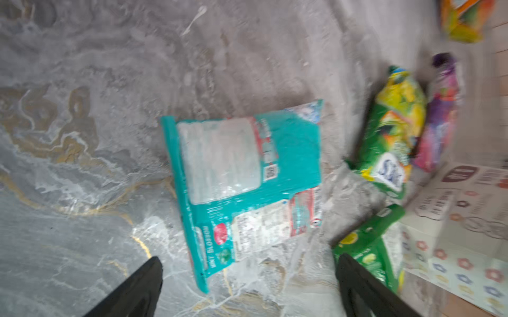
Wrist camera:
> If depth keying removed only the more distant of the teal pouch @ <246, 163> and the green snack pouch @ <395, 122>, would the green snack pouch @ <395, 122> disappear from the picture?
Yes.
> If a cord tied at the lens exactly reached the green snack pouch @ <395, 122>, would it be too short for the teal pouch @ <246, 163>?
No.
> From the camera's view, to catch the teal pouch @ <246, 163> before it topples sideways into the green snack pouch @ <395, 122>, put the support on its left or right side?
Right.
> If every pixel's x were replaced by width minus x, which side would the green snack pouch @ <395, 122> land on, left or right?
Left.
